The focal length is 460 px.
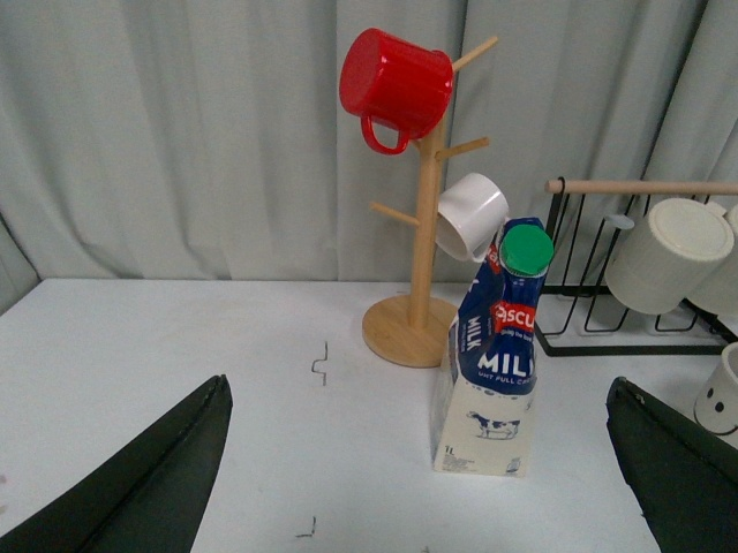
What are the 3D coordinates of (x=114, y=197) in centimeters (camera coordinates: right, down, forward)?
(-29.1, -9.9, 52.5)

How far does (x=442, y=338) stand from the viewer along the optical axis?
502 millimetres

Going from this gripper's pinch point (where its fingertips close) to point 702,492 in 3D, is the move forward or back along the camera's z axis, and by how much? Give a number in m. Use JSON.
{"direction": "back", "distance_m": 0.027}

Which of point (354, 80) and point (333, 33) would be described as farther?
point (333, 33)

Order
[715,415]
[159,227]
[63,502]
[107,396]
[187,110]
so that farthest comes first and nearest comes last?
[159,227]
[187,110]
[107,396]
[715,415]
[63,502]

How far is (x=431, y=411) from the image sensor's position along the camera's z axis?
1.378ft

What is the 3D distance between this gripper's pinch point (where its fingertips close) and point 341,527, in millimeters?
278

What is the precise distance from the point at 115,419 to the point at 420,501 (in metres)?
0.280

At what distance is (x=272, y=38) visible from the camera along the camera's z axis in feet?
1.422

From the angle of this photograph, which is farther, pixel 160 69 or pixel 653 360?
pixel 653 360

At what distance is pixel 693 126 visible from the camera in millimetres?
483

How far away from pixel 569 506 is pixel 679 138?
40.1cm

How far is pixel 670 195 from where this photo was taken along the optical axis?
0.504 metres

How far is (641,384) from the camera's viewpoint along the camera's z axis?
467 millimetres

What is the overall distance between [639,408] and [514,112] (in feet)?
1.468

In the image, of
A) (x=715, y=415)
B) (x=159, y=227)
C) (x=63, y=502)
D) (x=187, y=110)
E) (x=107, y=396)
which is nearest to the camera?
(x=63, y=502)

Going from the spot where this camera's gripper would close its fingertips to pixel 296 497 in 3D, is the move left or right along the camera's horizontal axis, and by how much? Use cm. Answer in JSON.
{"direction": "left", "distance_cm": 6.4}

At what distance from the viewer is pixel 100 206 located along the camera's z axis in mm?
540

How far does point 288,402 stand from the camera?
1.427ft

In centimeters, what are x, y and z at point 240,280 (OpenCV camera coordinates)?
(-17.3, -0.5, 62.1)

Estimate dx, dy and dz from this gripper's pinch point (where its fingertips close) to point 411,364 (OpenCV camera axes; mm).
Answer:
(34, 61, 372)

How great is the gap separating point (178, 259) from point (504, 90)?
432mm

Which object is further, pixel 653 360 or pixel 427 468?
pixel 653 360

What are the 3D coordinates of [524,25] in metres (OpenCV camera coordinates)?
(0.145, -0.242, 0.428)

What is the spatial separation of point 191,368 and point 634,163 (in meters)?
0.541

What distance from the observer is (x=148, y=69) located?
44.5 centimetres

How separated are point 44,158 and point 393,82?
40.5 cm
